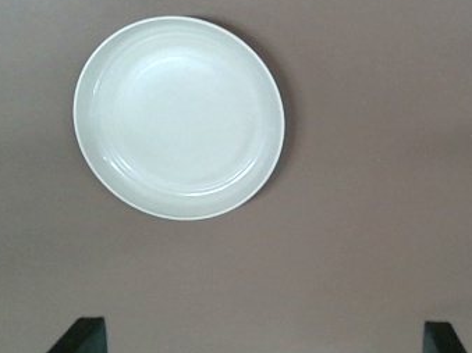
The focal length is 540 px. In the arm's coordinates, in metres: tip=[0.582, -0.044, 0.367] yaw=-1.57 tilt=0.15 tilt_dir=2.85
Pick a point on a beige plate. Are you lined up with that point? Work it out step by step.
Beige plate: at (178, 117)
Where the gripper would land: (306, 99)
Gap right in the picture ~ -0.124 m
Gap up in the picture ~ -0.016 m
Picture right, in the arm's axes = (cos(yaw), sin(yaw)) = (cos(-1.57), sin(-1.57)) = (0.001, -1.000)
Picture up, in the arm's axes = (-sin(yaw), cos(yaw)) = (1.000, 0.001)
Move = gap right * picture right + gap up * picture up = -0.124 * (0.001, -1.000) + (-0.016) * (1.000, 0.001) = (-0.016, 0.124) m
Goal = tip + move = (0.582, -0.044) + (-0.016, 0.124) = (0.566, 0.080) m
Distance to move = sqrt((-0.016)**2 + 0.124**2) = 0.125 m
Lined up (within 0.02 m)? 0.125 >= 0.02, so no
